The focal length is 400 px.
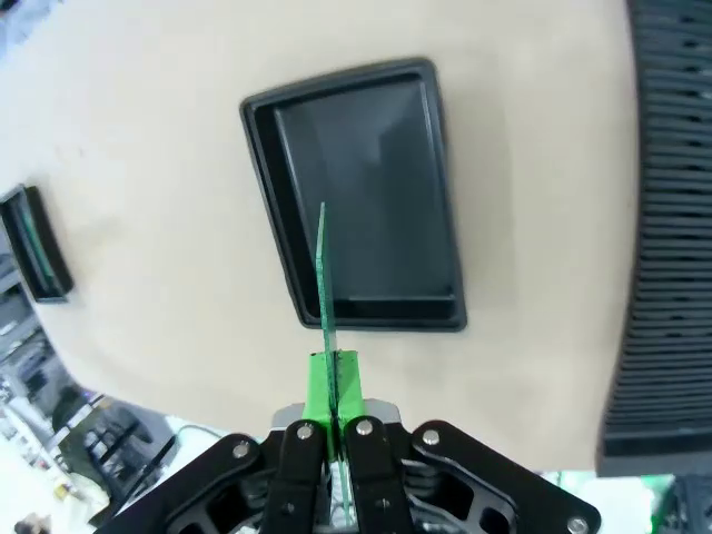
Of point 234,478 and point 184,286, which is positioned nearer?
point 234,478

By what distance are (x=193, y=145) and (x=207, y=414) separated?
369 mm

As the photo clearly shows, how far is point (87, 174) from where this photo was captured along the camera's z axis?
0.381 metres

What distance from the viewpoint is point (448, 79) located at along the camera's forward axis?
0.777 feet

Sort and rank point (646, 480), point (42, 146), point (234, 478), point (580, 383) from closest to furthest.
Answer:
point (234, 478) < point (580, 383) < point (42, 146) < point (646, 480)

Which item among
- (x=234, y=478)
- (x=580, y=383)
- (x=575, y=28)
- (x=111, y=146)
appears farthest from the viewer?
(x=111, y=146)

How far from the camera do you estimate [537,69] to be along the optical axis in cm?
21.4

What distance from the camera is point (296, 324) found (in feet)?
1.232

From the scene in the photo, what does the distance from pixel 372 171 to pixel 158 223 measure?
0.235 metres

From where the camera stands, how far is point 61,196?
0.415 metres

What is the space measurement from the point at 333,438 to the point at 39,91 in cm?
53.6

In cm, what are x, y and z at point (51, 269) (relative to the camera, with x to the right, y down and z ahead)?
(-42.9, -0.8, 44.8)

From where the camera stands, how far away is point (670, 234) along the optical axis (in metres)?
0.213

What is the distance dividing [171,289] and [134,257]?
0.206 ft

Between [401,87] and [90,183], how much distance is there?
36.5cm

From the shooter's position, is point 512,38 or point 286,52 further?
point 286,52

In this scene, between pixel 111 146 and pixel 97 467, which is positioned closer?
pixel 111 146

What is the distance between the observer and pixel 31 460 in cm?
152.9

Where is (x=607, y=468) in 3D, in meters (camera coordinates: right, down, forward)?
(0.226, 0.175, 0.286)

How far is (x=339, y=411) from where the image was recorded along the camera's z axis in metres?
0.120

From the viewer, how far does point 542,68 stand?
213 mm

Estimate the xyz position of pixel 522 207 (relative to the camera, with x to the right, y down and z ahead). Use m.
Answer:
(0.113, -0.047, 0.260)

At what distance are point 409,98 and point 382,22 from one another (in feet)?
0.185
